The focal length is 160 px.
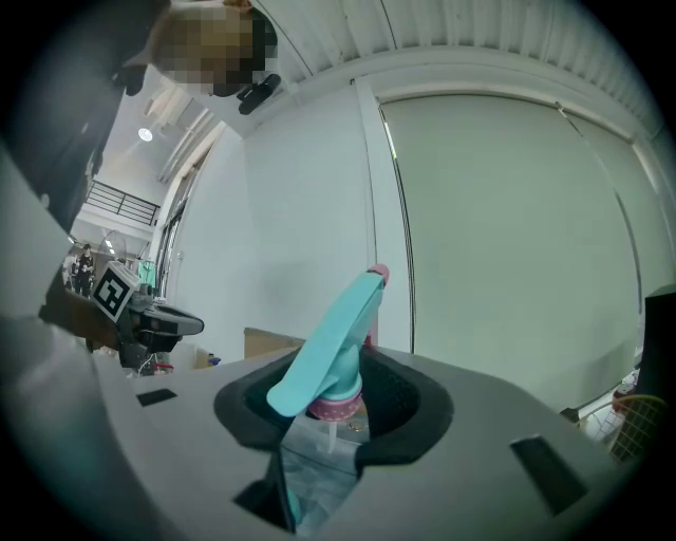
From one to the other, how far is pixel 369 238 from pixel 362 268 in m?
0.112

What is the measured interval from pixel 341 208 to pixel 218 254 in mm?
909

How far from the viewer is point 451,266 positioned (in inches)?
19.57

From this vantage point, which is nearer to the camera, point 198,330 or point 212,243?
point 198,330

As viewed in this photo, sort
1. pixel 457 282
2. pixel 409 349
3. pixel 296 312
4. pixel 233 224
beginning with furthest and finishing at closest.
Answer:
pixel 233 224 > pixel 296 312 > pixel 457 282 > pixel 409 349

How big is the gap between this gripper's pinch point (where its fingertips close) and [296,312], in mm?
547

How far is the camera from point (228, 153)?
1353 millimetres

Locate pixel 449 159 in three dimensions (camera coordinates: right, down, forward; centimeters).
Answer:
(54.5, -51.7, 57.5)

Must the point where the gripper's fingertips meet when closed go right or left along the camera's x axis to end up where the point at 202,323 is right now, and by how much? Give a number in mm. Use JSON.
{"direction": "left", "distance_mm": 238}

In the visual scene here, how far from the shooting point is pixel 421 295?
51.3 cm

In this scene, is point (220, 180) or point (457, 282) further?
point (220, 180)

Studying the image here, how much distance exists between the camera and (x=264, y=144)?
1.034m

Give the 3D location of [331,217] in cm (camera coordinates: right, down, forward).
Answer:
(-1.6, -20.7, 63.9)

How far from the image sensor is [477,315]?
16.84 inches

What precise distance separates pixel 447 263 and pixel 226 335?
113.8cm

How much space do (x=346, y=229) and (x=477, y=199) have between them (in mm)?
578

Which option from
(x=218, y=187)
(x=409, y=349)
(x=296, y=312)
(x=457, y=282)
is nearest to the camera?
(x=409, y=349)

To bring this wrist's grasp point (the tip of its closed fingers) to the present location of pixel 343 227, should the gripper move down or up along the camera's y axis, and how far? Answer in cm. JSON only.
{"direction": "up", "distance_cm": 20.7}

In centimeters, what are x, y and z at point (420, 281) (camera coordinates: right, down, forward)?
(30.4, 5.1, 52.3)

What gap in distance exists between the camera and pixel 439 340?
0.459 metres

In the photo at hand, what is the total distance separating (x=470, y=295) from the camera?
45.3 cm

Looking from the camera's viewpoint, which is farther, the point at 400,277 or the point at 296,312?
the point at 296,312

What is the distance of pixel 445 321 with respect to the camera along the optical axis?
46.7cm

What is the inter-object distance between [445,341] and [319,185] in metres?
0.822

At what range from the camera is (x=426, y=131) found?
2.117ft

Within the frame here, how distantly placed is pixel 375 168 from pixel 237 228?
0.868 meters

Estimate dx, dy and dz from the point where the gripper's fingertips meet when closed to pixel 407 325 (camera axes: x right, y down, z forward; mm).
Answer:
(218, 118, 320)
